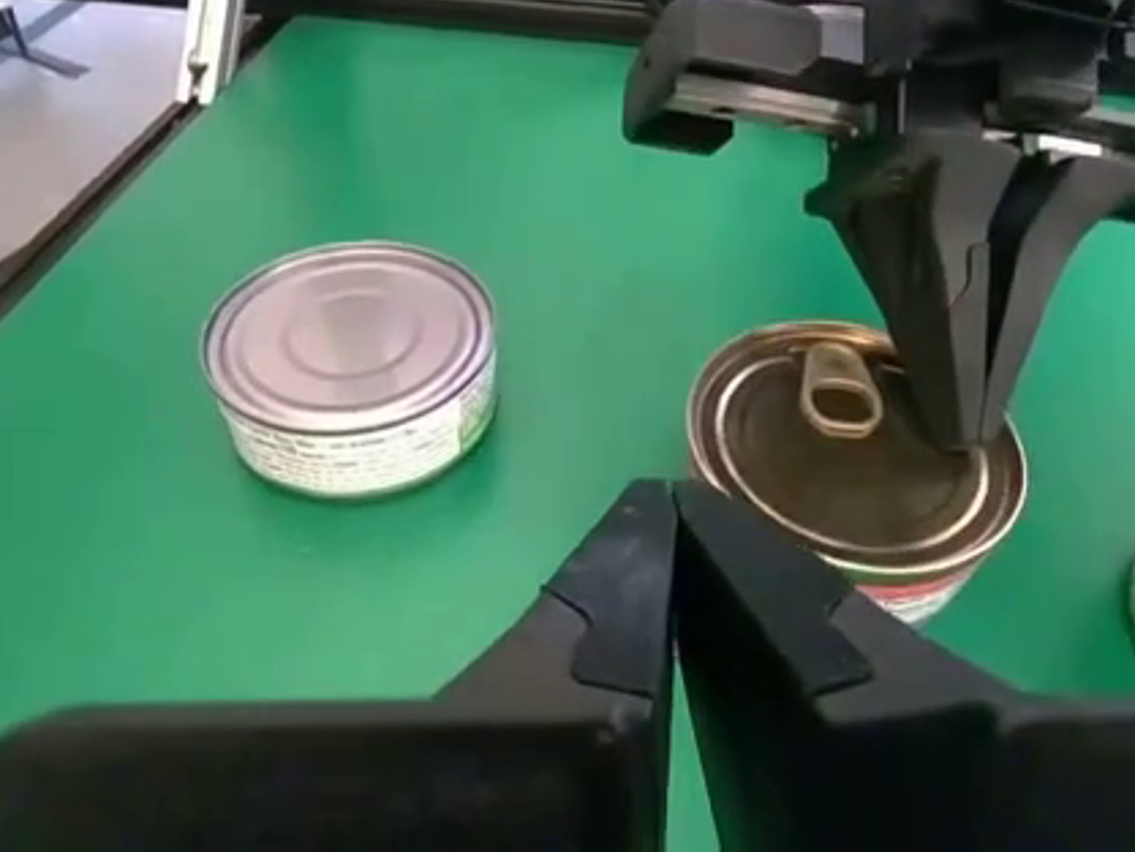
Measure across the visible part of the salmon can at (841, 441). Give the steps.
Real size ≈ 8.1 cm
Edge pixels: (714, 355), (995, 546)
Size in pixels = √((995 - 714)² + (546 - 355)²) = 340 px
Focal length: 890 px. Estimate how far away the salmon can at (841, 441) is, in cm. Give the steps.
Distance = focal length × real size / size in pixels = 890 × 8.1 / 340 = 21.2 cm
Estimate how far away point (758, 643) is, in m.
0.07
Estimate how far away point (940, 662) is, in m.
0.06
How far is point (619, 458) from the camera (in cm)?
27.6
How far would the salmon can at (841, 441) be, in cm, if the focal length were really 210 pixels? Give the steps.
Distance = focal length × real size / size in pixels = 210 × 8.1 / 340 = 5.0 cm
